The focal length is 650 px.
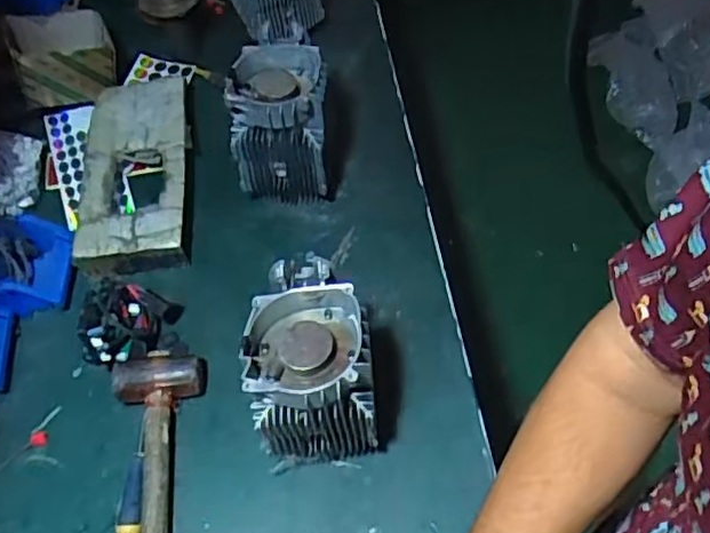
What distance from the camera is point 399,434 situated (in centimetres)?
77.4

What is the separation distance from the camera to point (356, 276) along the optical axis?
35.02 inches

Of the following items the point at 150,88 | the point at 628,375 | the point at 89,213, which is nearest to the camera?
the point at 628,375

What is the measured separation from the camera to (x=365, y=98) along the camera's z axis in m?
0.99

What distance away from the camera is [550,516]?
0.43 metres

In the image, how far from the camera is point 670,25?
83.05 inches

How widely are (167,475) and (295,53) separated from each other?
53.6 centimetres

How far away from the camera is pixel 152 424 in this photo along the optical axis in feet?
2.49

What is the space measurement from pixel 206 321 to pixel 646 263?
2.043ft

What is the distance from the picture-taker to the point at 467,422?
2.554ft

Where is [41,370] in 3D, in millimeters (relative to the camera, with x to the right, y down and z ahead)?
(-396, 131, 849)

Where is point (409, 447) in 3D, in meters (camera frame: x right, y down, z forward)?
(0.065, 0.212, 0.760)

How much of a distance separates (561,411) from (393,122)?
65.6cm

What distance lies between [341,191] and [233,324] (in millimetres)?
254

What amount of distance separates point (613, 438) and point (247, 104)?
1.886 feet

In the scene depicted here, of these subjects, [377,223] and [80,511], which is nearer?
[80,511]

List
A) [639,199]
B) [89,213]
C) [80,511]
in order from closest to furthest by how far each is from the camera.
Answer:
[80,511] < [89,213] < [639,199]

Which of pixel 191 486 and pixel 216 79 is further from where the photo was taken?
pixel 216 79

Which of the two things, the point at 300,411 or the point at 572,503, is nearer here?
the point at 572,503

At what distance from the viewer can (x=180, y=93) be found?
1022 mm

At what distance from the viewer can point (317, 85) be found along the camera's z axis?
805 millimetres

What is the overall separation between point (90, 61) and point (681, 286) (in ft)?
3.16

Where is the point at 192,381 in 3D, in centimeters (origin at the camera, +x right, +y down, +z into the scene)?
(-19.3, 13.7, 79.1)
